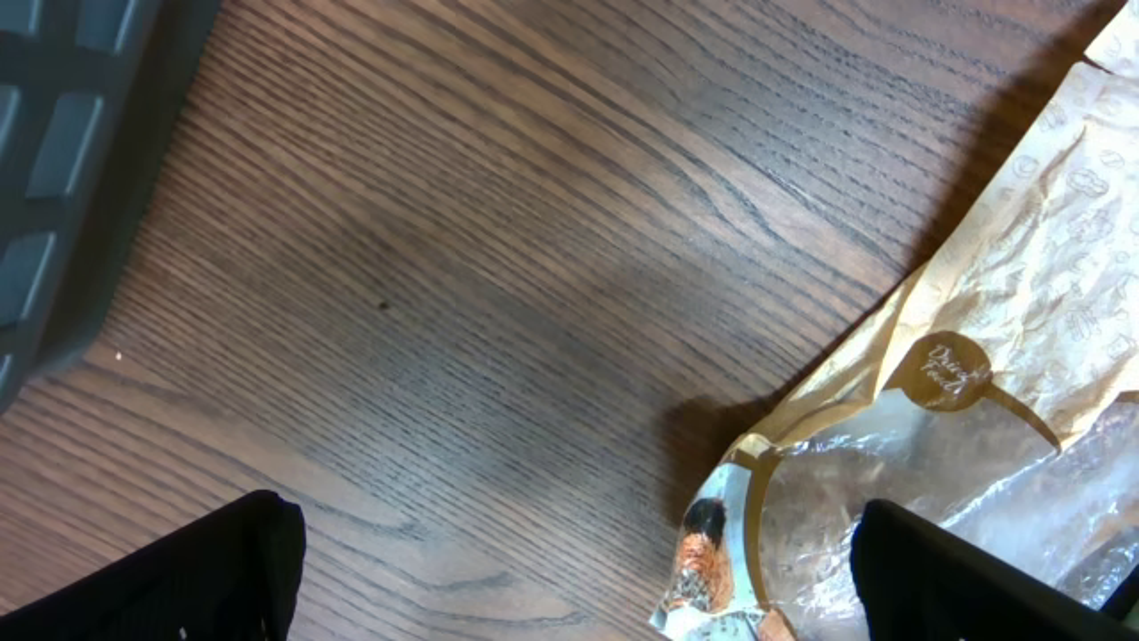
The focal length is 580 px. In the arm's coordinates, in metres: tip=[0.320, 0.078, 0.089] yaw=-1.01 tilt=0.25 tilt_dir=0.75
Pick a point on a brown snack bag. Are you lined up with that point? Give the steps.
Brown snack bag: pixel (963, 417)
Going straight down, the gripper lands at: (584, 361)
Error right in the image ≈ 0.106 m
Error up in the image ≈ -0.005 m
Image right, in the arm's axes = (cos(yaw), sin(yaw)) = (cos(-1.01), sin(-1.01)) = (0.532, -0.847)
Image up, in the arm's axes = (-sin(yaw), cos(yaw)) = (0.847, 0.532)
Move = error right * image right + error up * image up = 0.106 * (0.532, -0.847) + (-0.005) * (0.847, 0.532) = (0.052, -0.092) m
Goal = tip + move = (0.320, 0.078) + (0.052, -0.092) = (0.372, -0.014) m
Length of the move = sqrt(0.052^2 + (-0.092)^2) = 0.106 m
Lined up (within 0.02 m)? 0.106 >= 0.02, so no
